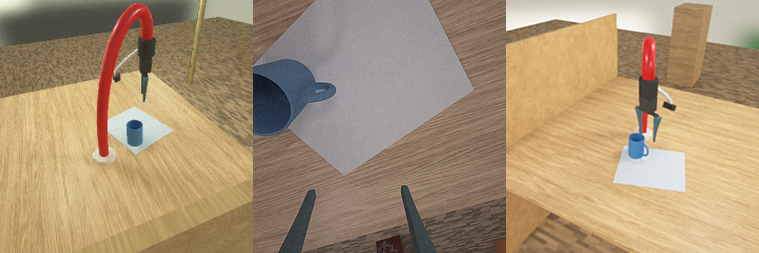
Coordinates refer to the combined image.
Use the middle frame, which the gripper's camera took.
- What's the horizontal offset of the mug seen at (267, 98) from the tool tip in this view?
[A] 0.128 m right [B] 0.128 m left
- B
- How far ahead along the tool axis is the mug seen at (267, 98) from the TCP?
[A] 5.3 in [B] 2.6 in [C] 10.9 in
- A
